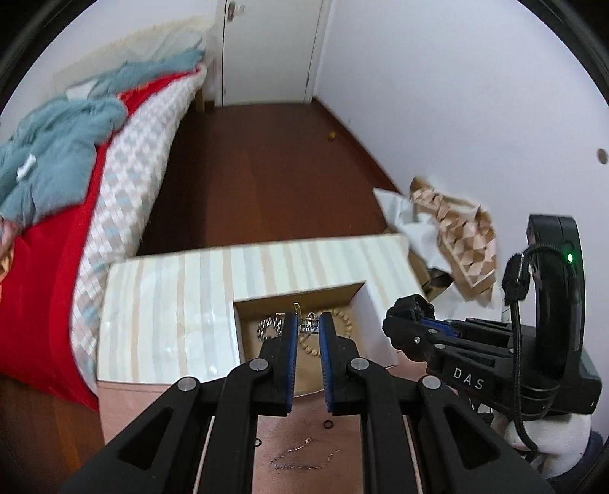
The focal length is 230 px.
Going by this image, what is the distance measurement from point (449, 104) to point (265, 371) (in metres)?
1.097

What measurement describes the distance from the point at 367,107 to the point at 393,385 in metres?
1.601

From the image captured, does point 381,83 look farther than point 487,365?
Yes

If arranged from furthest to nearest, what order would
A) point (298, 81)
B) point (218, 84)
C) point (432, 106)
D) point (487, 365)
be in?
point (298, 81)
point (218, 84)
point (432, 106)
point (487, 365)

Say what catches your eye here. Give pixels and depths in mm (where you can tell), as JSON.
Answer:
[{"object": "thin loose chain", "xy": [297, 466]}, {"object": "crumpled blue-grey blanket", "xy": [57, 152]}, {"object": "bed", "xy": [126, 182], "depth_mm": 419}, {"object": "dark brown wooden floor", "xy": [267, 171], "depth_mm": 1237}, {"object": "white door", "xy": [267, 49]}]

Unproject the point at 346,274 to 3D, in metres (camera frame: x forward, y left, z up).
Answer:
(0.393, -0.068, -0.027)

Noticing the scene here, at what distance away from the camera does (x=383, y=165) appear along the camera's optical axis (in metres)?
1.274

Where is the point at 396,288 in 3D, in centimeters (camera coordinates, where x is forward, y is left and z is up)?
(39.2, -16.0, -5.4)

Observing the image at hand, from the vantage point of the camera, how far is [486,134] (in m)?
0.572

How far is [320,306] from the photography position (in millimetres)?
335

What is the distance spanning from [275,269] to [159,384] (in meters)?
0.260

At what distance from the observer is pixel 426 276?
73.2 cm

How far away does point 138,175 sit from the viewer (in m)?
0.451

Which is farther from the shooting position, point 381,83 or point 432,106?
point 381,83

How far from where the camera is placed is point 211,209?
102.6cm

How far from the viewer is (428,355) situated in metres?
0.125

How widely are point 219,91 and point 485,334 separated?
234.7 centimetres

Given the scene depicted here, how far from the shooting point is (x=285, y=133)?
4.980ft
